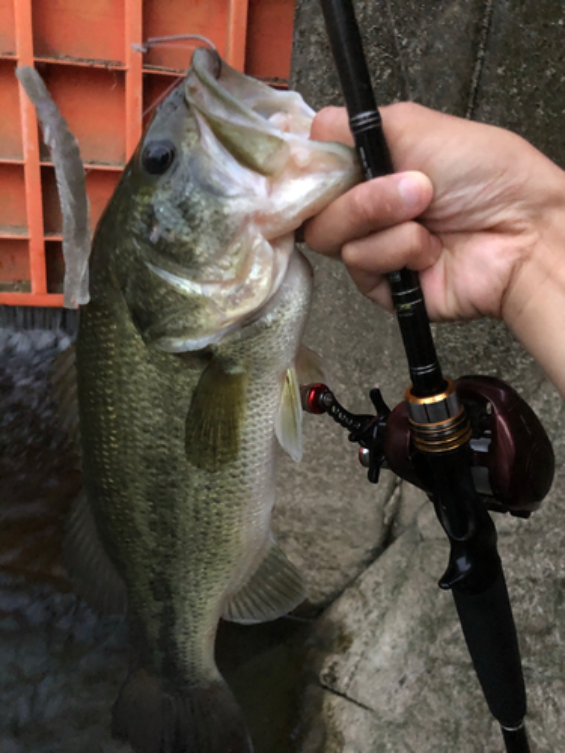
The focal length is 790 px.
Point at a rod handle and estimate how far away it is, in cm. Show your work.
Position in the image: (494, 649)
Opposite edges: (497, 565), (525, 749)
Size in the image = √((525 − 497)² + (749 − 565)²) = 186 px
Physical size ≈ 8.4 cm
Distance from the camera = focal length × physical size ÷ size in the image = 790 × 8.4 ÷ 186 = 35.7 cm
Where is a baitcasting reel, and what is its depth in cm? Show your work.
Position in the image: (491, 440)
Opposite edges: (305, 404), (552, 461)
Size in the image = √((552 − 305)² + (461 − 404)²) = 253 px
Physical size ≈ 10.8 cm
Distance from the camera = focal length × physical size ÷ size in the image = 790 × 10.8 ÷ 253 = 33.7 cm
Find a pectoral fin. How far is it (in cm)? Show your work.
Position in the image: (216, 417)
Opposite edges: (207, 470), (222, 365)
Size in the image = √((222 − 207)² + (470 − 365)²) = 106 px
Physical size ≈ 4.9 cm
Distance from the camera = focal length × physical size ÷ size in the image = 790 × 4.9 ÷ 106 = 36.5 cm
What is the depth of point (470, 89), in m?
0.497
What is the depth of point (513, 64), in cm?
48.2
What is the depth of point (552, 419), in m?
0.509
